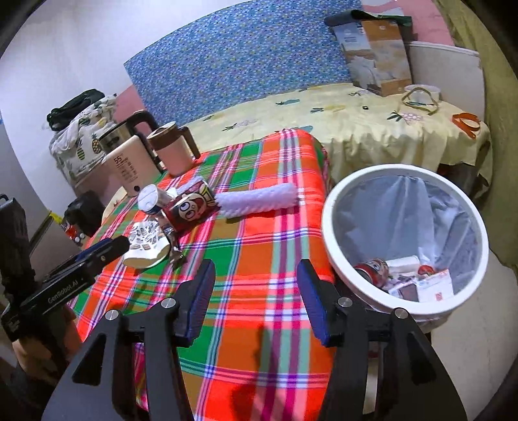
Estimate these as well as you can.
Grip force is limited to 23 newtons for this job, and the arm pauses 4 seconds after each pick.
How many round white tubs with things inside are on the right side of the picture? There is one round white tub with things inside.
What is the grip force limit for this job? The grip force limit is 23 newtons.
How long would the thing @ <259, 201> be if I held it up to a ruler? Maybe 8.9 centimetres.
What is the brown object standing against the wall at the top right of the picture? It is a cardboard box.
Hey, how wide's the thing @ <259, 201>? That'd be about 2.5 centimetres.
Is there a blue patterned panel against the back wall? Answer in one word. Yes
